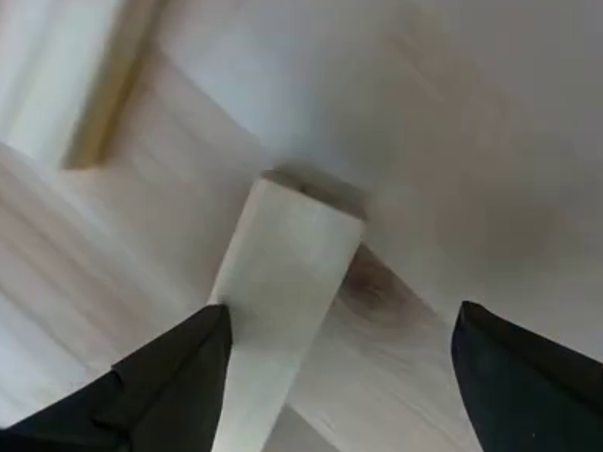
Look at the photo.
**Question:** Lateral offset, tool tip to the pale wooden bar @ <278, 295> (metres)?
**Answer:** 0.013 m left.

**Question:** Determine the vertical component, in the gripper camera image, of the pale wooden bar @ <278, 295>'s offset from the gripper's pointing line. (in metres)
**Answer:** 0.007 m up.

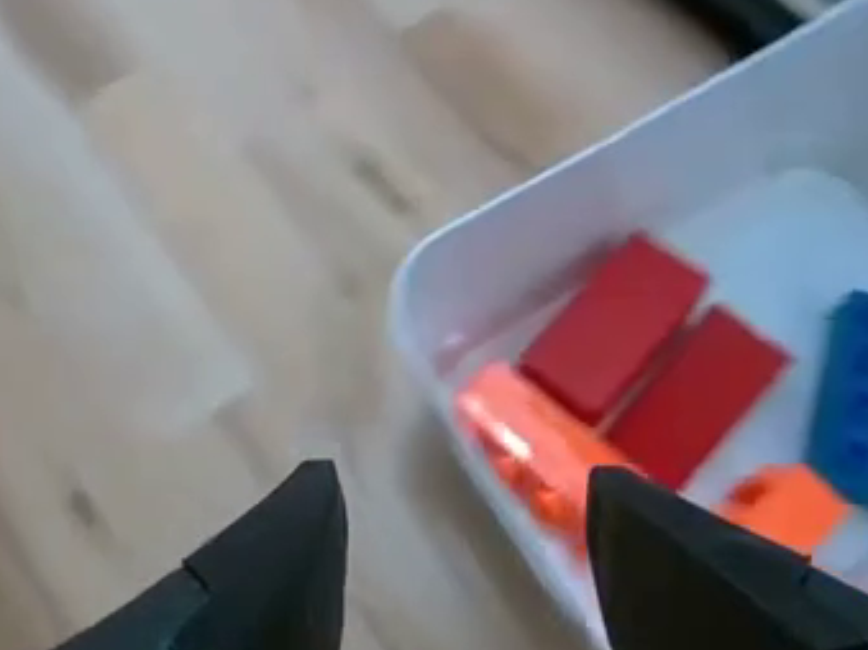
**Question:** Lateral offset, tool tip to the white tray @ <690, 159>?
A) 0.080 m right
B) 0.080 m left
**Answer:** A

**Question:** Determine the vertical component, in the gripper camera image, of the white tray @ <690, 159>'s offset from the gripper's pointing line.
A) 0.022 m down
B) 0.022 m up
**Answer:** B

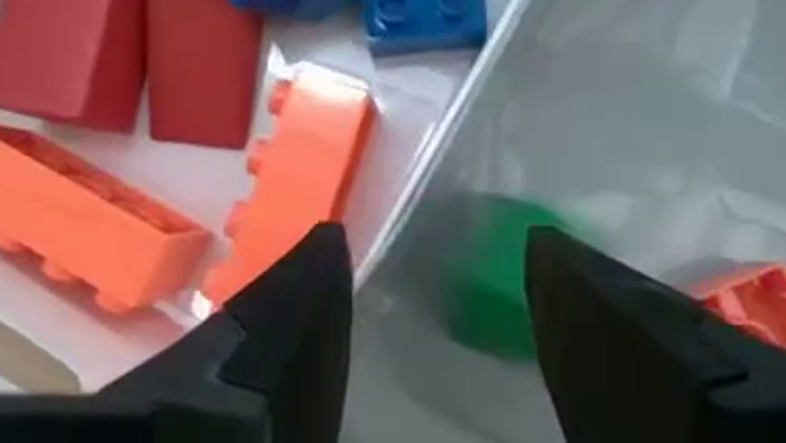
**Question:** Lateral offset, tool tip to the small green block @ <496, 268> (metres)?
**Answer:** 0.019 m right.

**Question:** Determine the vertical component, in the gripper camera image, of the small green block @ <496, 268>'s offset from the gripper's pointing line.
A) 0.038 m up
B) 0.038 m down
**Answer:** B

